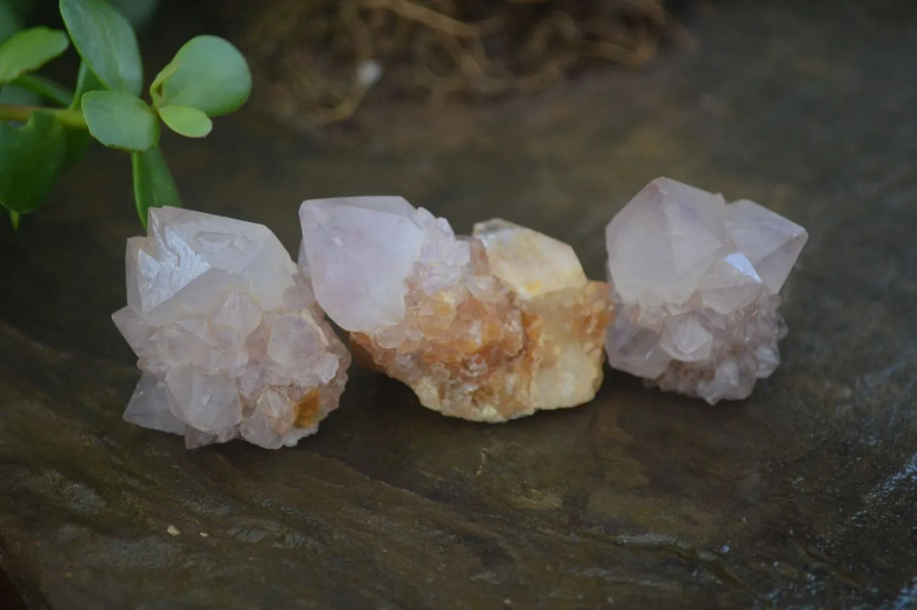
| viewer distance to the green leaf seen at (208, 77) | 24.5 centimeters |
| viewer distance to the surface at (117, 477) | 24.1 centimeters |
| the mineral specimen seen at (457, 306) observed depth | 24.5 centimeters |
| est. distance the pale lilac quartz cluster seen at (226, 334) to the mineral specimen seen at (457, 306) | 3.9 centimeters |
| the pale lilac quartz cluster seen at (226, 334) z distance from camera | 23.8 centimeters |
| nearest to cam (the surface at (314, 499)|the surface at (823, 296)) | The surface at (314, 499) |
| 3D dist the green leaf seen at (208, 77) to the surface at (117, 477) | 7.0 centimeters |
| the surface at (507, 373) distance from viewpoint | 25.2 centimeters |
